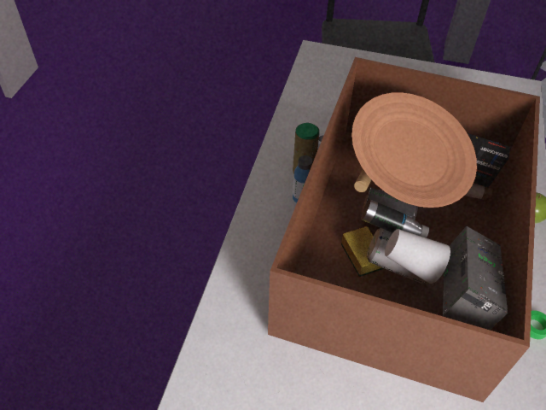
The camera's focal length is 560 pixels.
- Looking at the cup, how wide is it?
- 6.4 cm
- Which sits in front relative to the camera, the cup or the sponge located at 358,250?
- the cup
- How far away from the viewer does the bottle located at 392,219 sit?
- 105.4 cm
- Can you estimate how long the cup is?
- 10.9 cm
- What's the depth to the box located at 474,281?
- 91.9 cm
